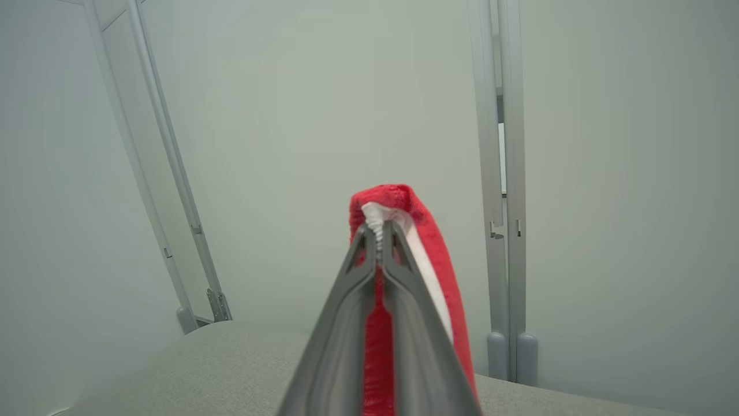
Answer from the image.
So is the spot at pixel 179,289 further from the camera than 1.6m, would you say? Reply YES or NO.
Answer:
NO.
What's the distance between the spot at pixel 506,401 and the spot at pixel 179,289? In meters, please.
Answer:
0.879m.
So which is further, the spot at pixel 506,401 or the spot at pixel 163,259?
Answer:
The spot at pixel 163,259.
